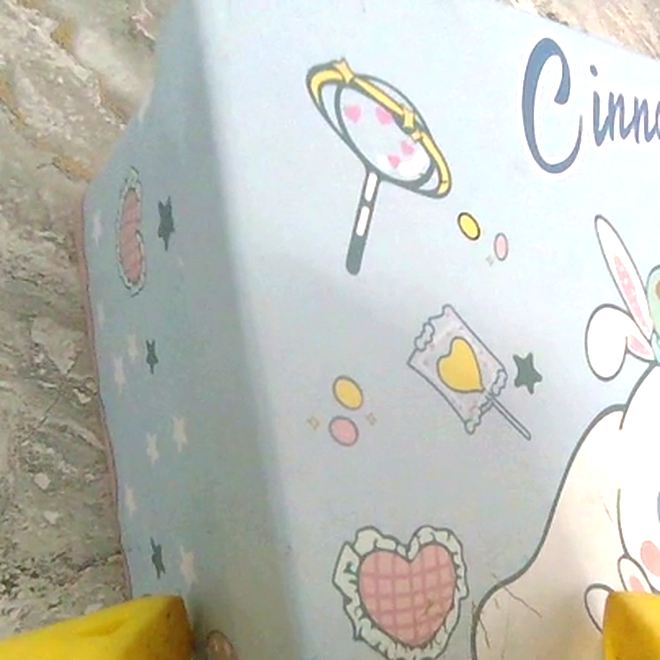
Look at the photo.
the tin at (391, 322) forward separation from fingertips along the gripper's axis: 0.7cm
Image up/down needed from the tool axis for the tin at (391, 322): up
